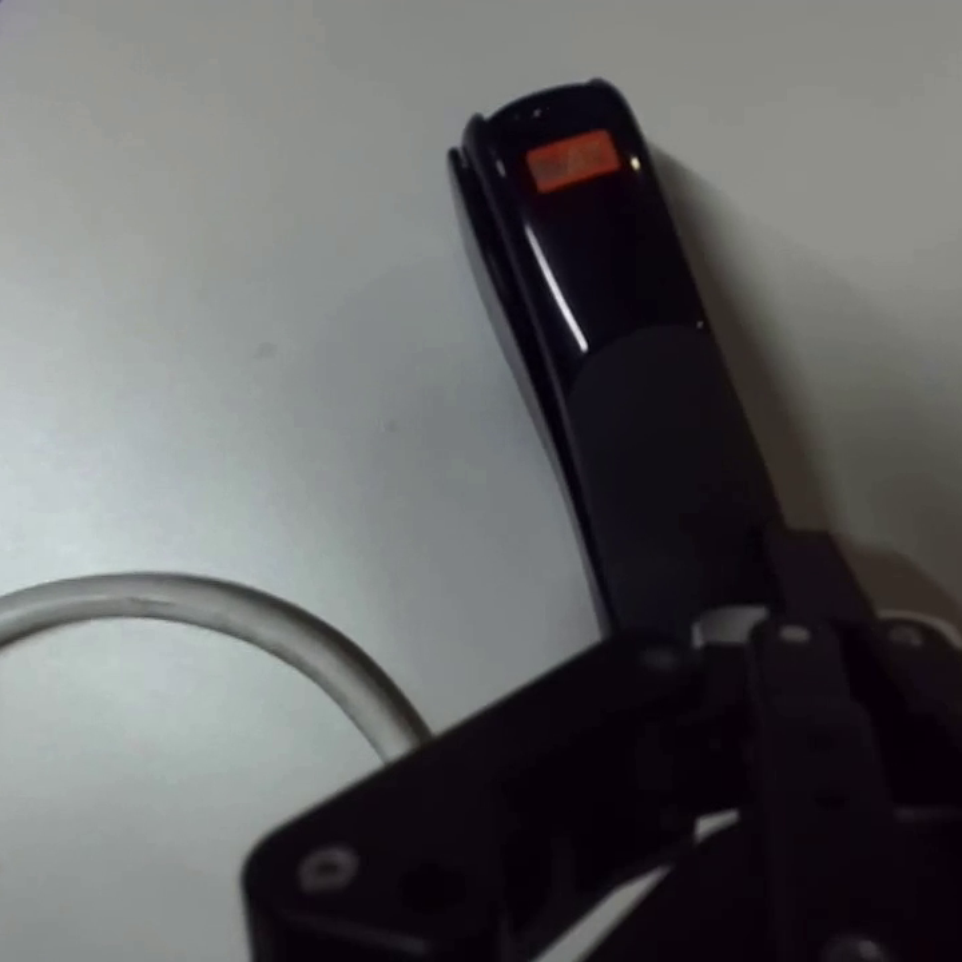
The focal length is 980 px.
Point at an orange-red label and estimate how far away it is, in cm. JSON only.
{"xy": [572, 161], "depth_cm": 18.2}
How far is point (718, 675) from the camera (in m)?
0.13
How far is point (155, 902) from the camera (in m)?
0.20
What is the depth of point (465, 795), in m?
0.10
